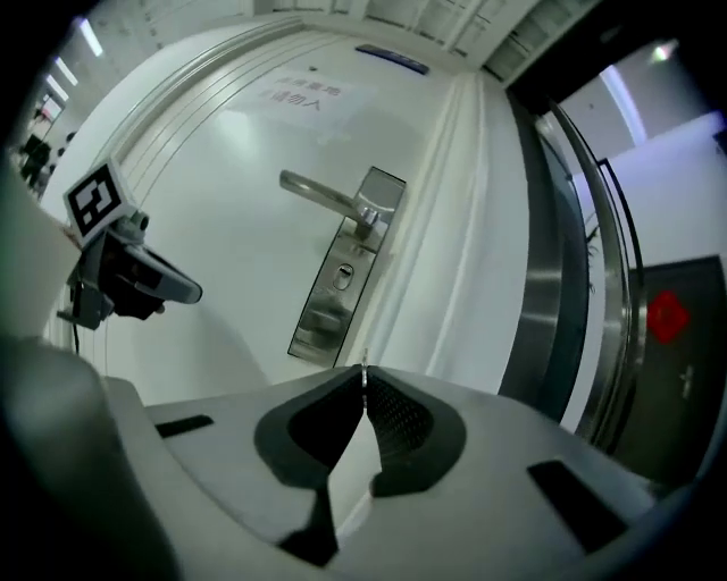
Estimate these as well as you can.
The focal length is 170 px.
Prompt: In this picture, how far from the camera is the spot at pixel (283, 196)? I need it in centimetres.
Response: The camera sees the spot at pixel (283, 196) at a depth of 23.9cm.

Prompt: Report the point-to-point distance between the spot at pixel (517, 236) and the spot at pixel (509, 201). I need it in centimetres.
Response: In the real scene, the spot at pixel (517, 236) and the spot at pixel (509, 201) are separated by 8.3cm, point to point.

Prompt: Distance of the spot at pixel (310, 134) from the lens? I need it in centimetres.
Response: Measured from the camera, the spot at pixel (310, 134) is 25.6cm away.

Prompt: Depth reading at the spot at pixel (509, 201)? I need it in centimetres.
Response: The distance from the camera to the spot at pixel (509, 201) comes out to 28.3cm.

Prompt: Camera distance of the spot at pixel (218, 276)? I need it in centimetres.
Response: The spot at pixel (218, 276) is at a depth of 21.0cm.

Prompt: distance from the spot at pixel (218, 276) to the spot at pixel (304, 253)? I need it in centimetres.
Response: Between the spot at pixel (218, 276) and the spot at pixel (304, 253), the distance is 13.9cm.

